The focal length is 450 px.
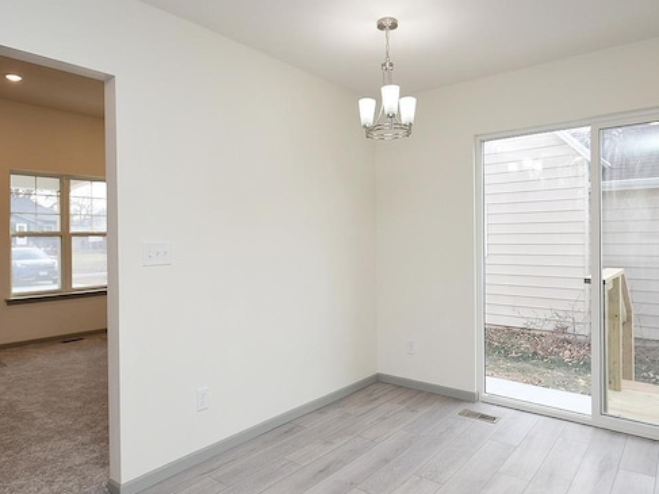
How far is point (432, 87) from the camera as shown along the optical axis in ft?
13.0

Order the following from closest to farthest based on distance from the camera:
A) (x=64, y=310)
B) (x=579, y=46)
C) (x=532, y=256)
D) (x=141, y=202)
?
(x=141, y=202) → (x=579, y=46) → (x=532, y=256) → (x=64, y=310)

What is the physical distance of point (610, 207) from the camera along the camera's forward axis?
325 centimetres

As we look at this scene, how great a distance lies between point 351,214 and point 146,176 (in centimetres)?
197

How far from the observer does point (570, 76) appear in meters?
3.29

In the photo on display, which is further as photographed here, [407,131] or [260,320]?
[260,320]

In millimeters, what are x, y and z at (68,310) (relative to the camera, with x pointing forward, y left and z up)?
(6170, 3523, -858)

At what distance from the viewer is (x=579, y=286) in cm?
345

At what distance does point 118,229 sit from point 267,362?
145cm

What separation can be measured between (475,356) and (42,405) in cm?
366

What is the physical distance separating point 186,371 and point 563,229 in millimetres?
2993

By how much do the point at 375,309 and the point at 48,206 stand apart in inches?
182

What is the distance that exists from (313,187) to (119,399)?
2079 mm

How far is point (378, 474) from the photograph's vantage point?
266 centimetres

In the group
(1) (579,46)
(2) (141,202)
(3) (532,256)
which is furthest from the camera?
(3) (532,256)

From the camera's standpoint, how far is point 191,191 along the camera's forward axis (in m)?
2.81

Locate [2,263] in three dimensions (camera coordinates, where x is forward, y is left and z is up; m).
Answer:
(5.55, 3.96, -0.20)

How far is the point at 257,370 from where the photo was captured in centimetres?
325

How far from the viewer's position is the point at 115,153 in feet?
8.01

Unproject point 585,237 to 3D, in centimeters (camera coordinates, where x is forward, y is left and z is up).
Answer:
(340, -197, 7)

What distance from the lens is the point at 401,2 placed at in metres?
2.53

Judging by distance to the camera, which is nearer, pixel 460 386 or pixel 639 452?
pixel 639 452
